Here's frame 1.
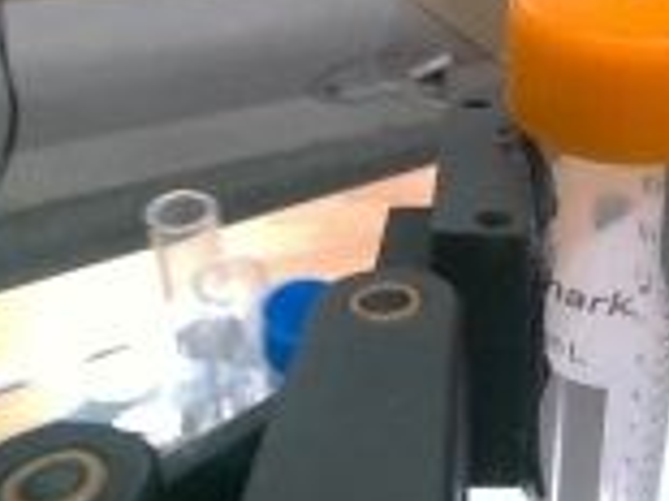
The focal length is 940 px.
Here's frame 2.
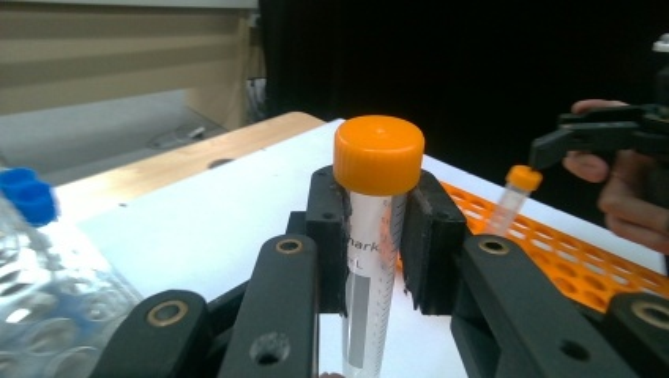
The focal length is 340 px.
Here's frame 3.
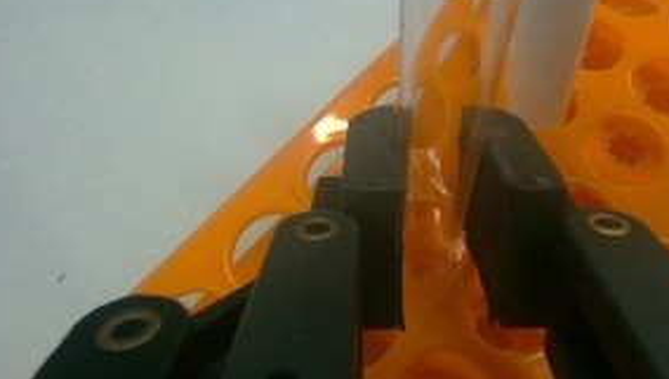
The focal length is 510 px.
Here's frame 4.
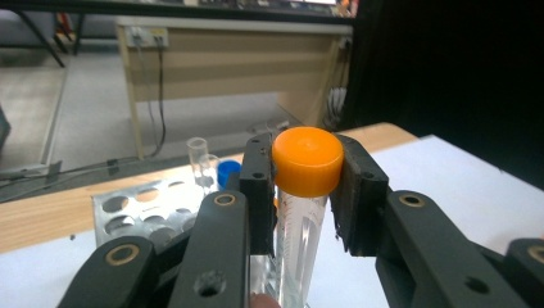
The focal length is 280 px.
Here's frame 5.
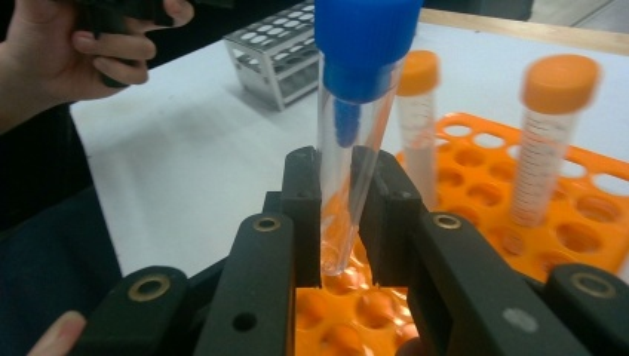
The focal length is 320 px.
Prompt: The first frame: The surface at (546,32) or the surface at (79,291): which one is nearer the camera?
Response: surface at (546,32)

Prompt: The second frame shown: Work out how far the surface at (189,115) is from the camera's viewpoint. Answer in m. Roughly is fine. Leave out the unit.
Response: 2.1

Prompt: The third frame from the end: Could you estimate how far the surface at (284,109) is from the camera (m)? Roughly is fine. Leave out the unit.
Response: 0.2

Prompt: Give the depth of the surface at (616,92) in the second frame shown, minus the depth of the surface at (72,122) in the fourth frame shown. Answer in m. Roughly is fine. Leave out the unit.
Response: -1.0

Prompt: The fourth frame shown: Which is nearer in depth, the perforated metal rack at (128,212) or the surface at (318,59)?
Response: perforated metal rack at (128,212)

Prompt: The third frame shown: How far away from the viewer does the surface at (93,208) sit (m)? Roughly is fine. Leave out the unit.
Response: 0.2

